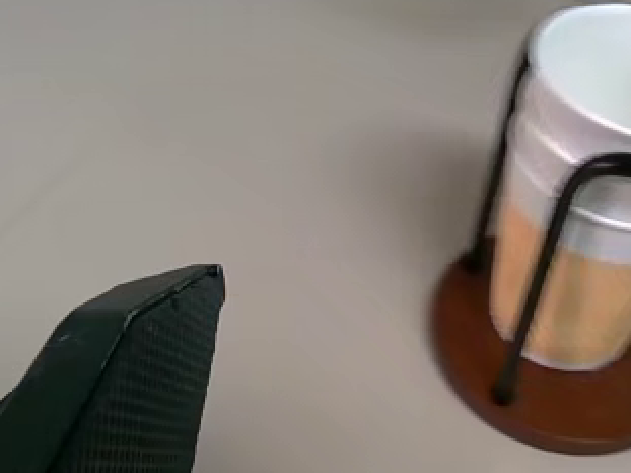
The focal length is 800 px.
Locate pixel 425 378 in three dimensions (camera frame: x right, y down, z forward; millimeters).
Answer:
(42, 54, 300)

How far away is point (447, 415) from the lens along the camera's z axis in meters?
0.289

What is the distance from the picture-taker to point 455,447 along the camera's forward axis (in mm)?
280

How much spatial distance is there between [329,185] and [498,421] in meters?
0.137

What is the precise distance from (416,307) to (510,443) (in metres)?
0.067

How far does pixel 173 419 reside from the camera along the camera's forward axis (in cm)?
8.6

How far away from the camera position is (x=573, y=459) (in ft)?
0.907

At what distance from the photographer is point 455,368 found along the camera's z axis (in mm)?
294

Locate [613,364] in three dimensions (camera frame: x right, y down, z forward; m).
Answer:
(0.113, 0.049, 0.294)

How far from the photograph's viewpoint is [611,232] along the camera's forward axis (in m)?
0.231

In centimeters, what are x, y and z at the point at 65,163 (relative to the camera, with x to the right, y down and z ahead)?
(-11.3, -3.3, 37.9)

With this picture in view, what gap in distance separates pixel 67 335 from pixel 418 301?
255 millimetres

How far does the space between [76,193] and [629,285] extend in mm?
239

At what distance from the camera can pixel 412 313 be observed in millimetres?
319

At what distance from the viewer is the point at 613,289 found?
0.811ft

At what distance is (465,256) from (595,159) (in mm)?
119

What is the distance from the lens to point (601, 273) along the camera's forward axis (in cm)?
24.3

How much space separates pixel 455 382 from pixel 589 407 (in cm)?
4.9
